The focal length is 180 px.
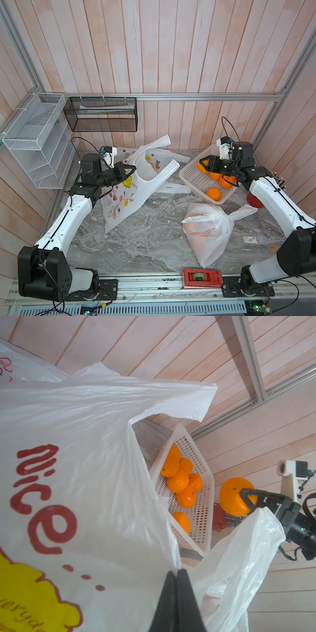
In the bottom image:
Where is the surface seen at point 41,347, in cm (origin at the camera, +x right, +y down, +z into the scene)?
(-22.6, -23.5, 38.7)

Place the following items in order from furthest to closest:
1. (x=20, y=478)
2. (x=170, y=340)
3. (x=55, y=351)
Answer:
(x=170, y=340) > (x=55, y=351) > (x=20, y=478)

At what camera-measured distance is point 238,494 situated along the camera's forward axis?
34.6 cm

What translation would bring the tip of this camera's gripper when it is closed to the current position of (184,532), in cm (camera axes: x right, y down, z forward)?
(5.2, 7.6, 31.3)

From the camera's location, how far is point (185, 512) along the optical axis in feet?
2.02

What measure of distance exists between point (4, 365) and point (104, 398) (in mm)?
270

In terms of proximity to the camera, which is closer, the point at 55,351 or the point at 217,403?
the point at 55,351

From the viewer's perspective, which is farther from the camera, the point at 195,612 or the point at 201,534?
the point at 201,534

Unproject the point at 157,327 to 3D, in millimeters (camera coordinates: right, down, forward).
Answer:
(1, -301, 397)

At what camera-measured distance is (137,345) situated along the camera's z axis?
42.7cm

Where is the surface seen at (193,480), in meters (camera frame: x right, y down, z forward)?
(0.133, 0.024, 0.635)

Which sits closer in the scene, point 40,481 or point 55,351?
point 40,481

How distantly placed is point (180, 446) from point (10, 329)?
0.47m

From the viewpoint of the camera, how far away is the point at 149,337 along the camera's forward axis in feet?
1.36

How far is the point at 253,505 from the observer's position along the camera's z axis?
320 millimetres

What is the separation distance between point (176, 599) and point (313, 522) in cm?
38.9

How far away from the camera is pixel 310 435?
60.4 cm

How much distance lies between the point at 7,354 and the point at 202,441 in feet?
2.36

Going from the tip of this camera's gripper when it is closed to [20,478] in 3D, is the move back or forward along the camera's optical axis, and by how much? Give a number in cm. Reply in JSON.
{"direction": "forward", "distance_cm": 4.6}

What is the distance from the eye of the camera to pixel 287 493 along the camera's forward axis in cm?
32.1

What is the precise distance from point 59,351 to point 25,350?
55 mm

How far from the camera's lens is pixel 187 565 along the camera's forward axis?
39.5 cm

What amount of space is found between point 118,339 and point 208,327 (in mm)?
214

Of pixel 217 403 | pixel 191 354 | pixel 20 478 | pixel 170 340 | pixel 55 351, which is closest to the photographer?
pixel 20 478

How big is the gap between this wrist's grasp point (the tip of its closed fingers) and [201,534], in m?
0.46

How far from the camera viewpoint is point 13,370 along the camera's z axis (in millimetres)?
326

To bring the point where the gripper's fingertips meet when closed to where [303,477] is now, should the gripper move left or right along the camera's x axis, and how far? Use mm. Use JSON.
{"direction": "right", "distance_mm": 270}
